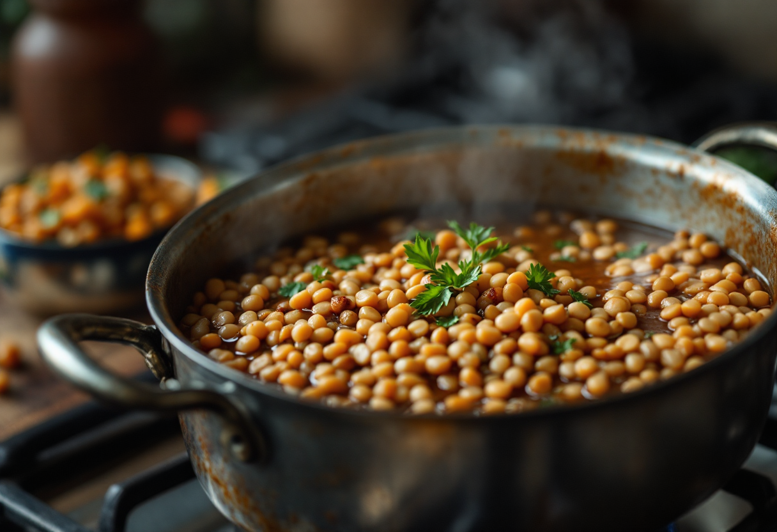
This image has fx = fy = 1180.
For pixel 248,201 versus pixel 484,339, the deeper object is pixel 248,201.
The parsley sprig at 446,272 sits 37 centimetres from the camera.
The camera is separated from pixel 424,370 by 35 centimetres.
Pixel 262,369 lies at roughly 35 centimetres from the camera.
